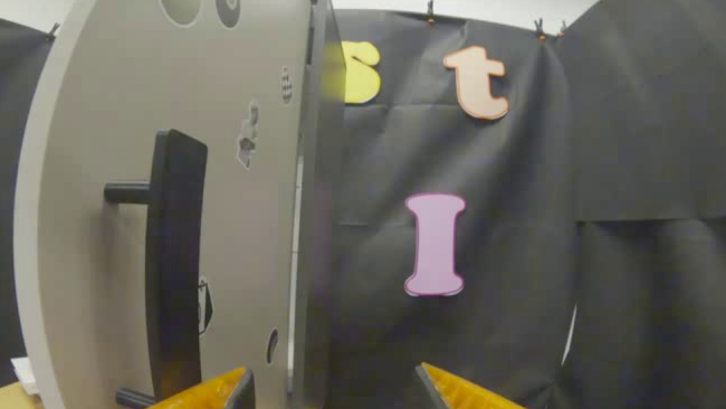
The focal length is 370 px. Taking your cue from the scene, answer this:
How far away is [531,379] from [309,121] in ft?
3.450

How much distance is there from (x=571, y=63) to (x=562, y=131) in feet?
0.903

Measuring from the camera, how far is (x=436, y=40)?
1.049 m

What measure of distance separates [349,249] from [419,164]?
0.332 metres

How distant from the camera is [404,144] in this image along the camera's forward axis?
1015 mm

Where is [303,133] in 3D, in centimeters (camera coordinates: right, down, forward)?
(-7.2, -10.2, 44.3)

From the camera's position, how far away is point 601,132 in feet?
2.809

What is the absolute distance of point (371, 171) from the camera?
1.012m

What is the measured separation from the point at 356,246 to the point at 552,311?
2.048 feet

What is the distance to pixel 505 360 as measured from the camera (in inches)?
36.96

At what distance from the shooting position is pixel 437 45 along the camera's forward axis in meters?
1.047

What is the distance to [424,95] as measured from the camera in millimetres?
1028

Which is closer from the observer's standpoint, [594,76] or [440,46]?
[594,76]

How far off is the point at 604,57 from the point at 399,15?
26.17 inches

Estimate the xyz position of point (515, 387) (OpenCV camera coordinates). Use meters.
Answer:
(0.491, 0.623, 0.927)

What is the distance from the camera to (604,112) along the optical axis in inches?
32.92

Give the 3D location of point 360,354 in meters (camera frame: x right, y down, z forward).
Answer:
(-0.001, 0.488, 0.962)

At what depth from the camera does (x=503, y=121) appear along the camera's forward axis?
1.008 meters

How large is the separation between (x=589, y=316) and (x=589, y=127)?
0.615 m
